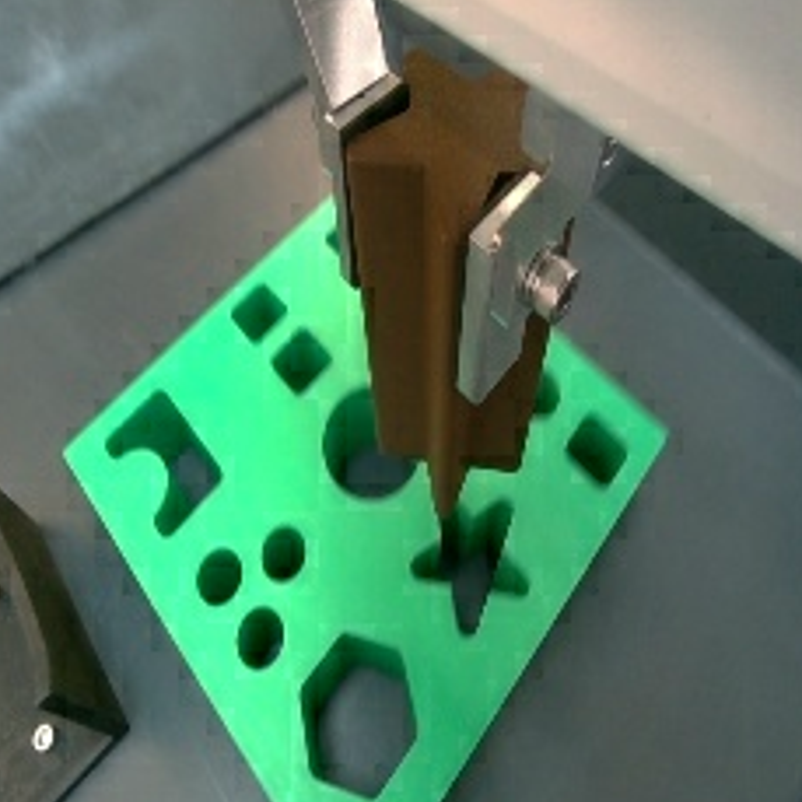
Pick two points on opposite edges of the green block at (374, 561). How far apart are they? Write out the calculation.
Physical span ≈ 23.8 cm
Edge pixels: (119, 400), (527, 659)
Apparent span = sqrt((527 - 119)^2 + (659 - 400)^2) = 483 px
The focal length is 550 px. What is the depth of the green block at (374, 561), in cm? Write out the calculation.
Distance from the camera = focal length * physical span / apparent span = 550 * 23.8 / 483 = 27.1 cm
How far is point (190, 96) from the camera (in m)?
0.45
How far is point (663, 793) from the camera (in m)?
0.27
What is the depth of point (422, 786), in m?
0.23
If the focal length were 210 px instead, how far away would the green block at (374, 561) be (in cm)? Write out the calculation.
Distance from the camera = focal length * physical span / apparent span = 210 * 23.8 / 483 = 10.3 cm
